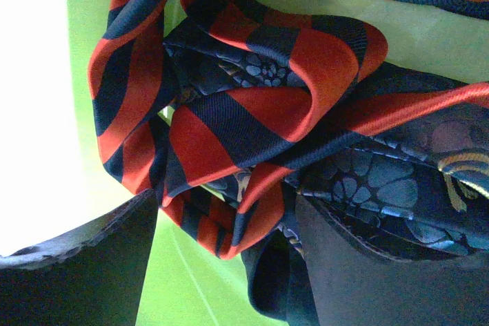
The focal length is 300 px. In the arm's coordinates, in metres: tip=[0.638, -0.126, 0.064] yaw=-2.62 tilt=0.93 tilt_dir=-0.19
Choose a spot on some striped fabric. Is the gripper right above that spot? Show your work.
Striped fabric: pixel (255, 128)
Going straight down, the gripper lands at: (244, 187)
Offset right in the picture: about 0.018 m
Offset up in the picture: about 0.037 m
Picture right, in the arm's axes = (cos(yaw), sin(yaw)) = (cos(-2.62), sin(-2.62)) = (-0.867, -0.498)
Picture up, in the arm's axes = (-sin(yaw), cos(yaw)) = (0.498, -0.867)
Move = offset right * picture right + offset up * picture up = 0.018 * (-0.867, -0.498) + 0.037 * (0.498, -0.867) = (0.003, -0.041) m
New position = tip + move = (0.638, -0.126) + (0.003, -0.041) = (0.641, -0.167) m
Length of the move = sqrt(0.003^2 + (-0.041)^2) = 0.041 m
Lined up (within 0.02 m)? 0.041 >= 0.02, so no
